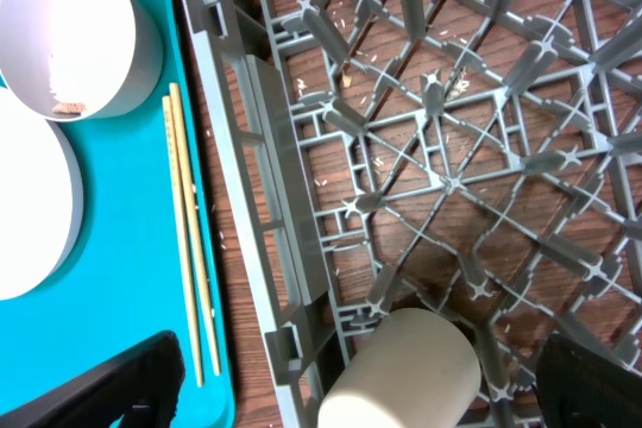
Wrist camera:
Which border of the frame, left or right, lies nearest the white plate near <32, 194>?
(A) left
(B) right
-> (A)
Say someone nudges the white plate near <32, 194> straight away from the middle of the picture. Would it slide right or left?
(A) left
(B) right
-> (A)
